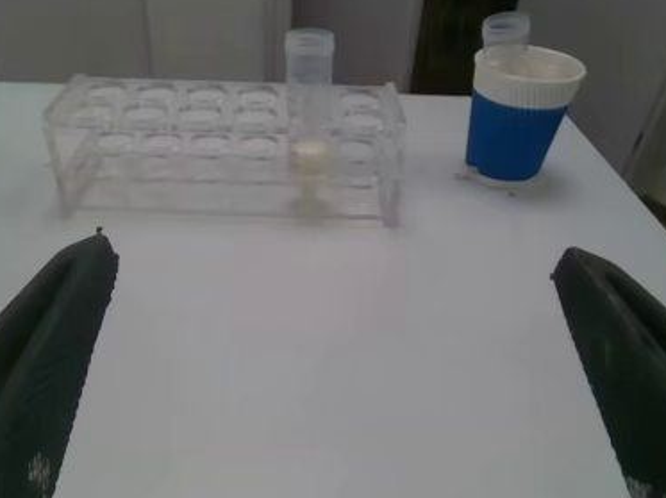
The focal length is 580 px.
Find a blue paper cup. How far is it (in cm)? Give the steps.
Pixel: (527, 86)
Edge pixels: (518, 182), (531, 47)
Apparent span = sqrt((531 - 518)^2 + (182 - 47)^2) = 136 px
Real span: about 9.9 cm
Distance from the camera = focal length * real span / apparent span = 580 * 9.9 / 136 = 42.2 cm
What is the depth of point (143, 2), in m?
1.28
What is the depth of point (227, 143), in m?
0.39
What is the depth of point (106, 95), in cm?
41.3
